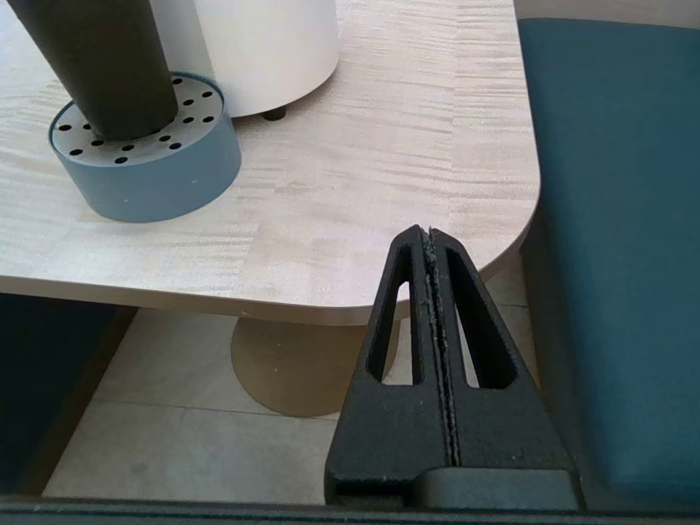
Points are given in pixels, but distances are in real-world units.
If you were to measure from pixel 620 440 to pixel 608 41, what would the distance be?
908mm

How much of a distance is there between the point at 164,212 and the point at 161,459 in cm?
77.0

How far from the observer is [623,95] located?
0.870 m

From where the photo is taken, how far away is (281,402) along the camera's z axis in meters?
0.995

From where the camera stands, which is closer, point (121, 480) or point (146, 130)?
point (146, 130)

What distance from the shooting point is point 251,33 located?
0.355m

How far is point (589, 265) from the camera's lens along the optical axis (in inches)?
24.27

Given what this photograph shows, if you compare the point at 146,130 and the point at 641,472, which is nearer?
the point at 146,130

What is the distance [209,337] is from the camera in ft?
3.619

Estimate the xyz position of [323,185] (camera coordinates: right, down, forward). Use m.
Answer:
(-0.019, -0.057, 0.352)

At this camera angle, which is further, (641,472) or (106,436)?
(106,436)

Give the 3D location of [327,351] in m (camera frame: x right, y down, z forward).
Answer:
(-0.047, 0.200, 1.058)

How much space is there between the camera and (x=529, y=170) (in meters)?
0.342

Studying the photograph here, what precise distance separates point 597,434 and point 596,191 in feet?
1.259

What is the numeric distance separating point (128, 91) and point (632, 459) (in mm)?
556

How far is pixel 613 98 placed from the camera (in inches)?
34.07

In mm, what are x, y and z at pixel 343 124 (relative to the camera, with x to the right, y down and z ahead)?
(-4, -117, 400)

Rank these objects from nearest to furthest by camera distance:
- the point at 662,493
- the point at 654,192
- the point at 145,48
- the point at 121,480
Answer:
the point at 145,48 < the point at 662,493 < the point at 654,192 < the point at 121,480

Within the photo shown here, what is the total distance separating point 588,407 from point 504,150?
0.343m

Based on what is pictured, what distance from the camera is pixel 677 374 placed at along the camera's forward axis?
50.7 centimetres

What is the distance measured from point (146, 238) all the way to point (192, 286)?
0.059m

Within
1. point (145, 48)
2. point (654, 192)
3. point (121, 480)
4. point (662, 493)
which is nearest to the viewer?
point (145, 48)

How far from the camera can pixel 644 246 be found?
0.628m
